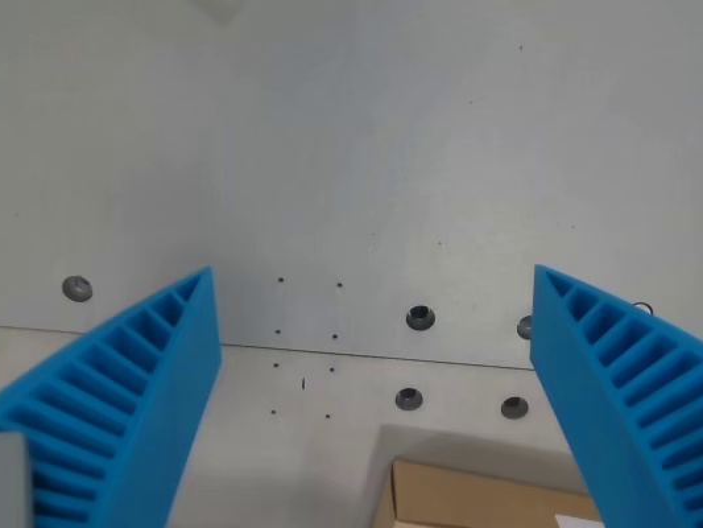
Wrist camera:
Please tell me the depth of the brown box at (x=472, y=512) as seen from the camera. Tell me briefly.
Estimated at 50.4 cm.

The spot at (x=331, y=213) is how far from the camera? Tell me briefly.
It's 47.0 cm away.

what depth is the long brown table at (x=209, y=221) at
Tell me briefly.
I can't see the long brown table here.

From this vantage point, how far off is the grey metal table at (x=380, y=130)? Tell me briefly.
Roughly 44.9 cm from the viewpoint.

